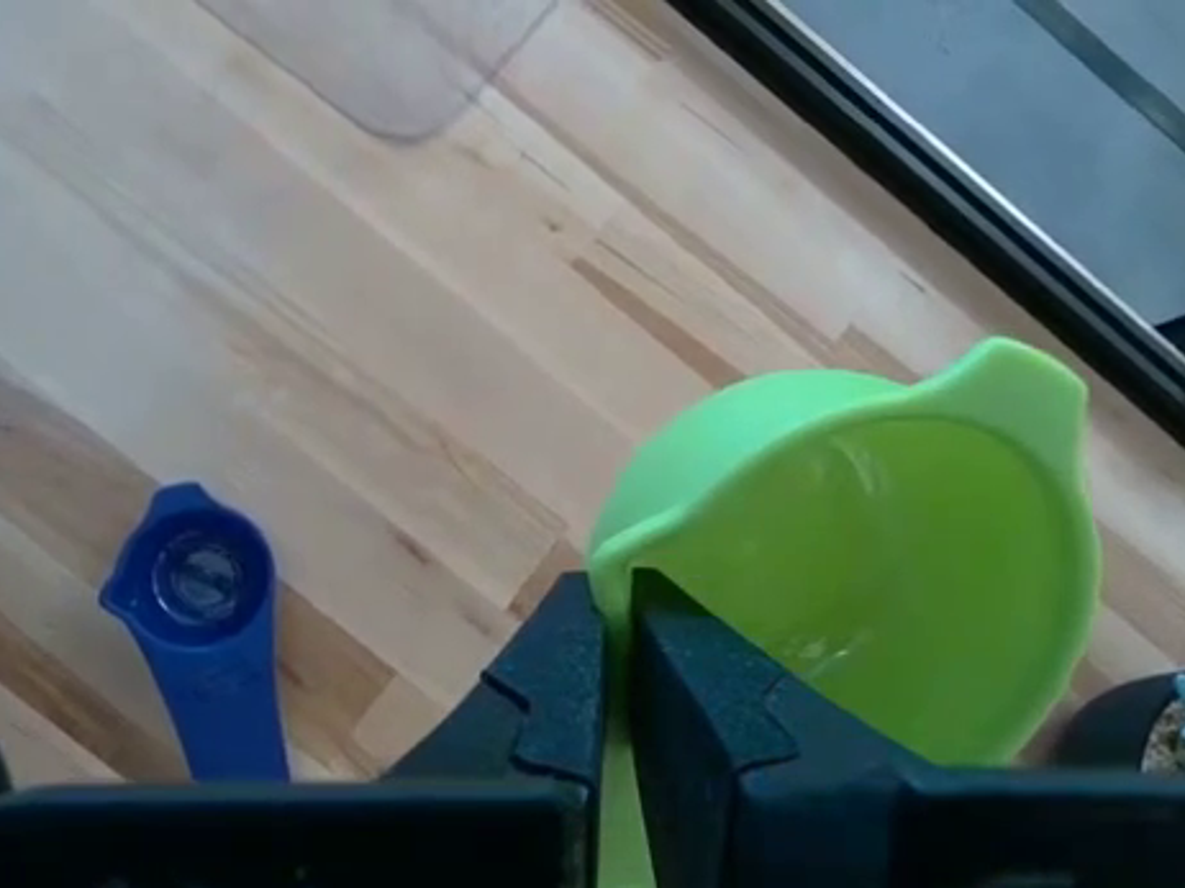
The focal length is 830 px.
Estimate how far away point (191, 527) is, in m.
0.301
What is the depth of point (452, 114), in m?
0.368
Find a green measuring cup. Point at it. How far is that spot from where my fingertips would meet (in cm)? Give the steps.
Where the fingertips would meet: pixel (614, 605), depth ≈ 10.9 cm
Green measuring cup: pixel (857, 509), depth ≈ 13.1 cm
Forward = object depth − fingertip depth = 13.1 − 10.9 = 2.2 cm
Right of the fingertips ≈ 4.1 cm
Down from the fingertips ≈ -1.1 cm
Distance = √(forward² + right² + down²) = √(2.2² + 4.1² + (-1.1)²) = 4.8 cm
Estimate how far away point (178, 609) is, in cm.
30.4
